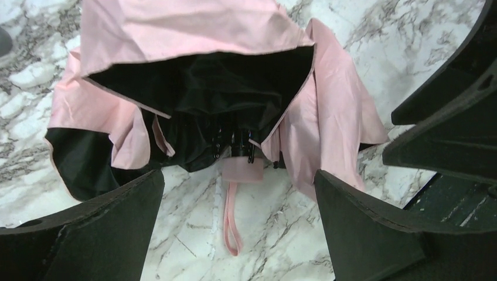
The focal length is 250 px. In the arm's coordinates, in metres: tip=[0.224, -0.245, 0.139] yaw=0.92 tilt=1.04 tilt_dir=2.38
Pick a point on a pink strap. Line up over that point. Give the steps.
Pink strap: pixel (230, 225)
Going straight down, the gripper lands at: (221, 179)
Offset right in the image ~ 0.010 m
Offset up in the image ~ -0.048 m
Image right, in the arm's axes = (cos(yaw), sin(yaw)) = (cos(0.92), sin(0.92)) = (0.606, 0.796)
Image up, in the arm's axes = (-sin(yaw), cos(yaw)) = (-0.796, 0.606)
Move = offset right * image right + offset up * image up = 0.010 * (0.606, 0.796) + (-0.048) * (-0.796, 0.606) = (0.044, -0.021) m
New position = tip + move = (0.224, -0.245) + (0.044, -0.021) = (0.268, -0.266) m
Distance to move = sqrt(0.044**2 + (-0.021)**2) = 0.049 m
Lined up already (within 0.02 m)? 0.049 >= 0.02, so no
